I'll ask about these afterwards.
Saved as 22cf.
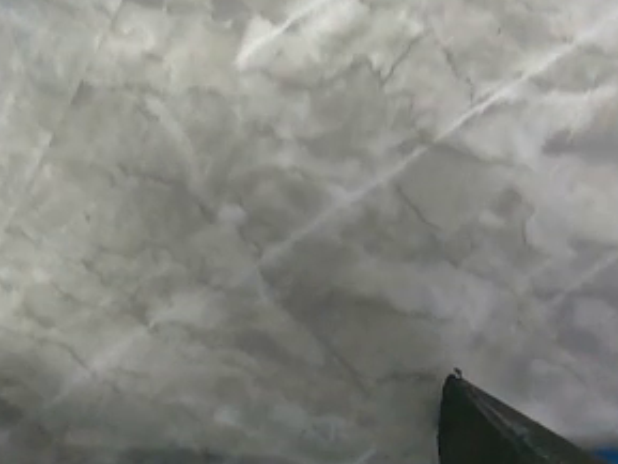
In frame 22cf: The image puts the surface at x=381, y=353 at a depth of 149 mm.
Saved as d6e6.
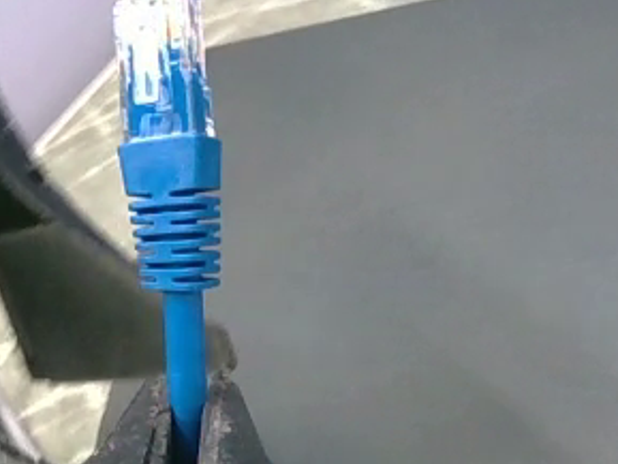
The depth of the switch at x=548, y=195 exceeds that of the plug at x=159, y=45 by 290 mm.
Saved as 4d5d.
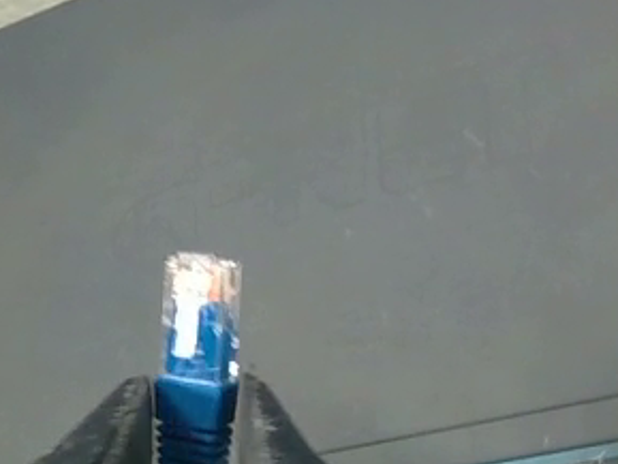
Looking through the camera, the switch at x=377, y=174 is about 375 mm away.
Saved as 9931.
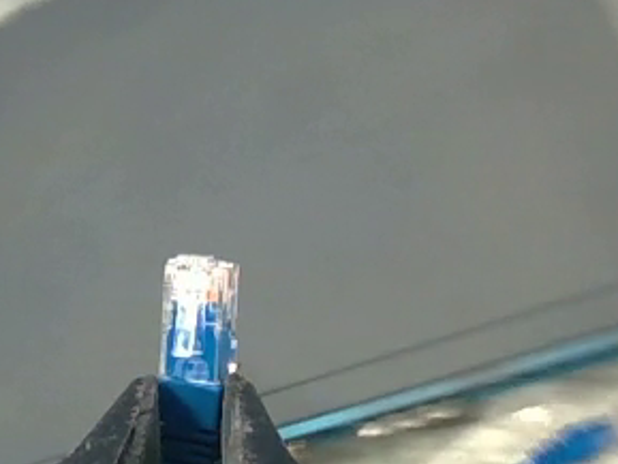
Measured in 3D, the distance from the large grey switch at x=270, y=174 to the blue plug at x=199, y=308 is 261 mm.
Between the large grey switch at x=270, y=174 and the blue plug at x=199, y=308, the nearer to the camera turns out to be the blue plug.
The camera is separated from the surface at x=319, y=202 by 388 mm.
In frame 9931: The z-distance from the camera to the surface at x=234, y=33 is 438 mm.
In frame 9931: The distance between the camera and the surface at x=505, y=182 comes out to 363 mm.
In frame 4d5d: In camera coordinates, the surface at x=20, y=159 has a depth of 438 mm.
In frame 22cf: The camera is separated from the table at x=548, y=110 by 141 mm.
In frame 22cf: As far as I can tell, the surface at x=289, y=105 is 137 mm from the camera.
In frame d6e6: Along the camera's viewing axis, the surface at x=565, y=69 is 438 mm out.
